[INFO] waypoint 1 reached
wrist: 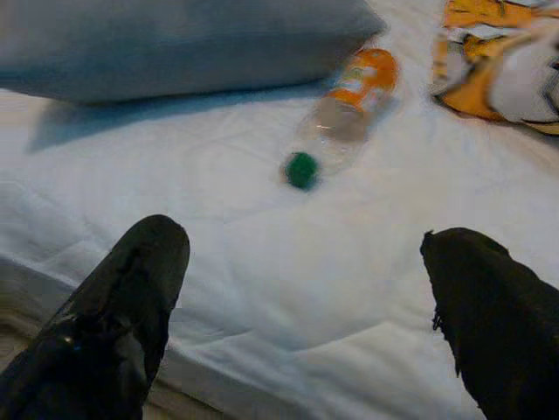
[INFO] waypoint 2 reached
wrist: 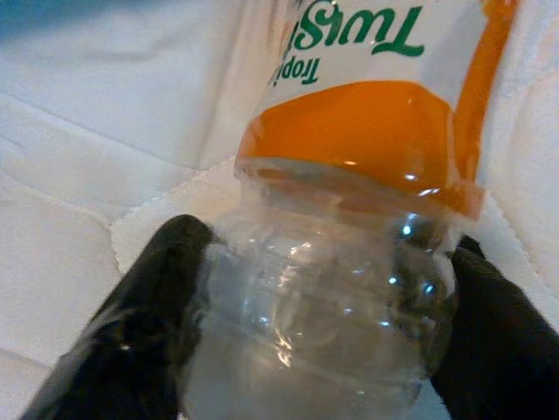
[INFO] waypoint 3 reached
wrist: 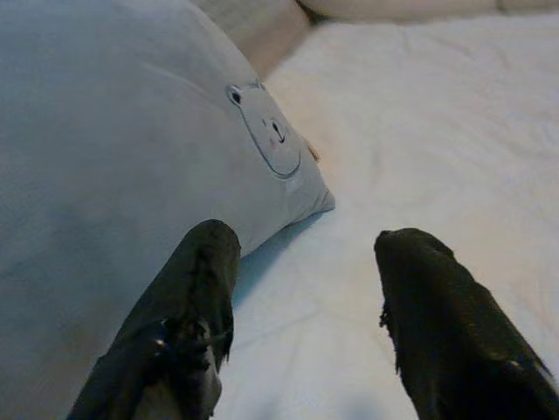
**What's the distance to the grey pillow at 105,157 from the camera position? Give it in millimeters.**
177 millimetres

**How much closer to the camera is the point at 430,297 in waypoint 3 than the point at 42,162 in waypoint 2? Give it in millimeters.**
36 millimetres

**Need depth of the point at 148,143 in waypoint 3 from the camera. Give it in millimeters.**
198 millimetres

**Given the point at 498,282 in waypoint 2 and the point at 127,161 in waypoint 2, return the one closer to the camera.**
The point at 498,282 in waypoint 2

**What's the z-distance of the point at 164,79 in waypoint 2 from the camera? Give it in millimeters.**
111 millimetres

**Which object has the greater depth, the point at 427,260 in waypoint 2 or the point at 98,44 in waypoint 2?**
The point at 98,44 in waypoint 2

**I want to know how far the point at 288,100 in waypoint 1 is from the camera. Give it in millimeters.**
432 millimetres

